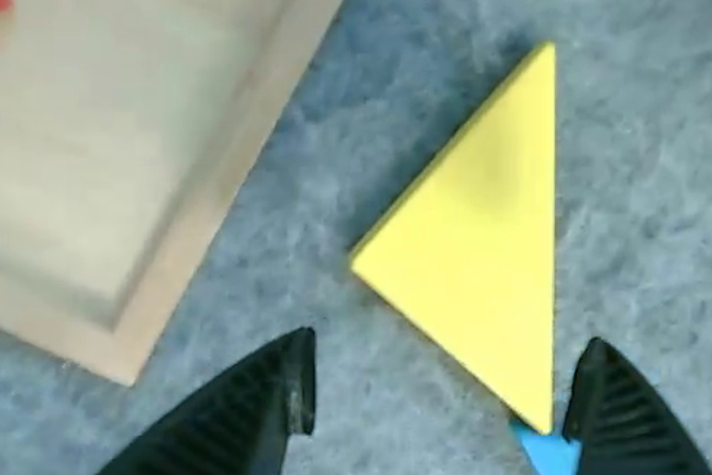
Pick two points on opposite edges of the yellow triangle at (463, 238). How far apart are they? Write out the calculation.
Actual size ≈ 4.6 cm
Edges: (364, 238), (554, 238)
Size in the image = 554 − 364 = 190 px
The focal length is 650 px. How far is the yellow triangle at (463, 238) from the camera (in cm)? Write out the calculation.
Depth = focal length × actual size / size in the image = 650 × 4.6 / 190 = 15.7 cm
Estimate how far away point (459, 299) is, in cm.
15.7
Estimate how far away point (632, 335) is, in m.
0.173
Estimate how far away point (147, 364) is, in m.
0.157
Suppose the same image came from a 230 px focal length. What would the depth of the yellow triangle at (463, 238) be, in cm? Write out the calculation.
Depth = focal length × actual size / size in the image = 230 × 4.6 / 190 = 5.6 cm
